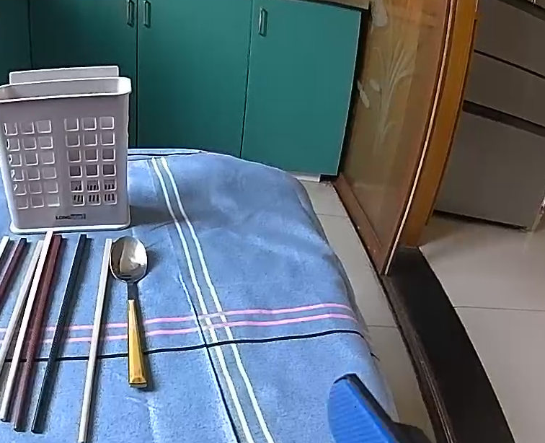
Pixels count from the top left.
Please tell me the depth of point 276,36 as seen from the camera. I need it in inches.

62.0

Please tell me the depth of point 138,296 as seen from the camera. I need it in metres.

0.384

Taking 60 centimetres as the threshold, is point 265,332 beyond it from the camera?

Nope.

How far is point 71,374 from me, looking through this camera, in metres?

0.292

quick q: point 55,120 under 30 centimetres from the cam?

Nope.

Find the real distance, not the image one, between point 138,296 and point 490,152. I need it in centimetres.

173.4

